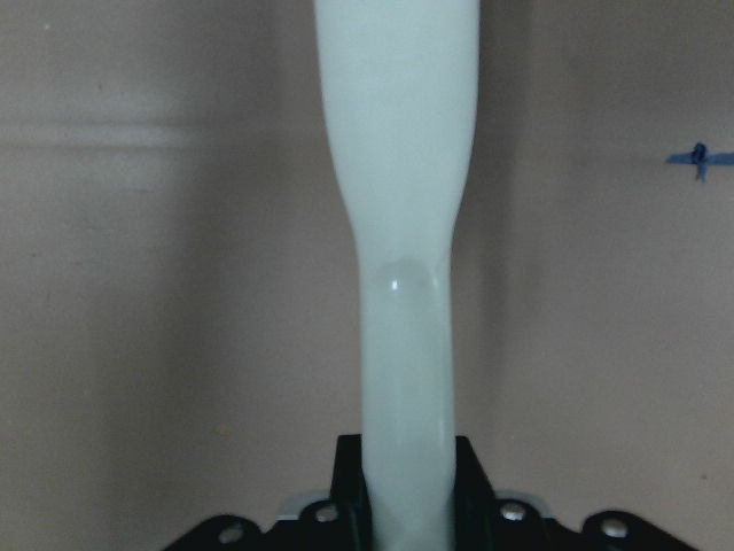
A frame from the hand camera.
How far apart are pixel (697, 348) and pixel (610, 325) in real space, point to point, in cm? about 4.9 cm
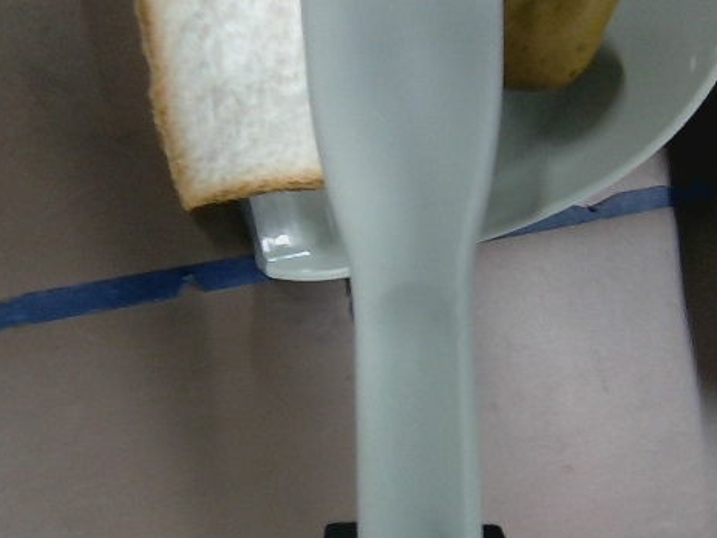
How far apart are pixel (265, 57) and pixel (348, 418) in real space, point to point, in cm? about 13.2 cm
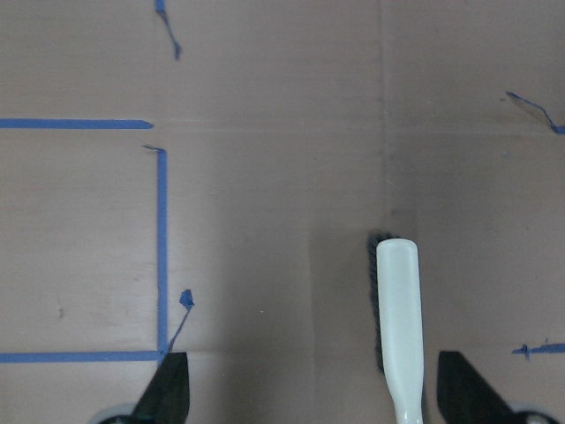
How far apart are pixel (397, 353) and pixel (470, 133) in real space, point to point, in cm? about 25.0 cm
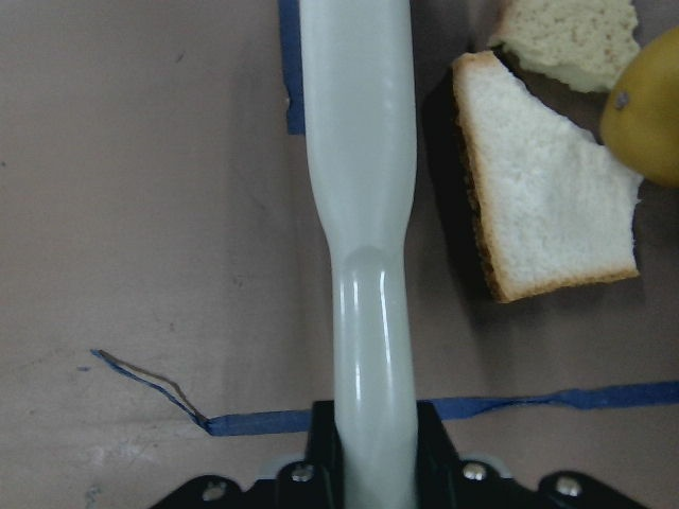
How far apart are pixel (646, 126) and pixel (483, 194) in real space, point to point, in cm? about 6.3 cm
